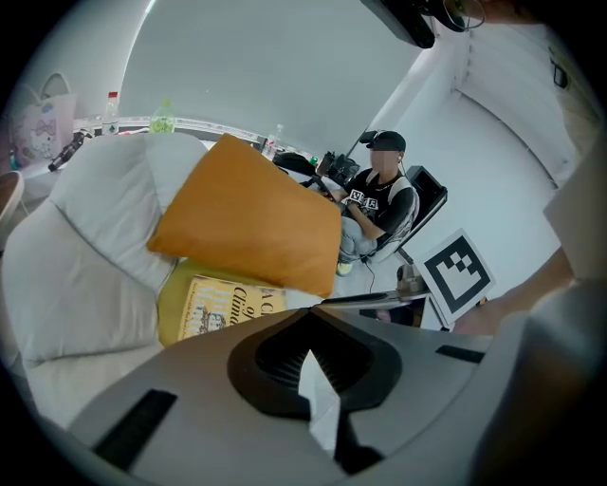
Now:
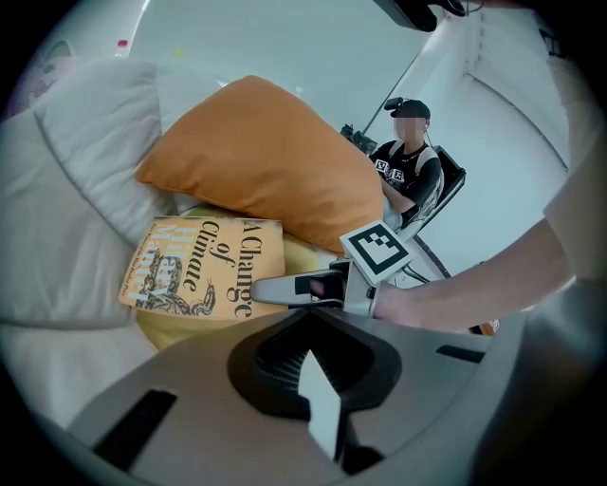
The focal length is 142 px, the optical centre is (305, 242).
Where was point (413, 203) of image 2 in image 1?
[383, 231]
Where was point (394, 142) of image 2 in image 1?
[370, 171]
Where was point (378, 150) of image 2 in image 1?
[355, 178]
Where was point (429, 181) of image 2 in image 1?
[399, 211]
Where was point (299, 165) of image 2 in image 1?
[263, 238]
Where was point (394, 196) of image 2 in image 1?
[366, 225]
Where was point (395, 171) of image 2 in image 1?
[370, 200]
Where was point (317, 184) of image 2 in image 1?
[277, 250]
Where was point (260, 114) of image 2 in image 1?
[233, 195]
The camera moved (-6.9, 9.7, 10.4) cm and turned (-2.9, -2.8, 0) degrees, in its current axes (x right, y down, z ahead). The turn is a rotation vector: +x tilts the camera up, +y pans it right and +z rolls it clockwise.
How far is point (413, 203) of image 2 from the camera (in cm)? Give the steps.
In image 1: (383, 231)
Lens distortion: too large to triangulate
Depth ≈ 59.1 cm
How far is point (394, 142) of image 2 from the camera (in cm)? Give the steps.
In image 1: (370, 171)
Lens distortion: too large to triangulate
Depth ≈ 67.1 cm
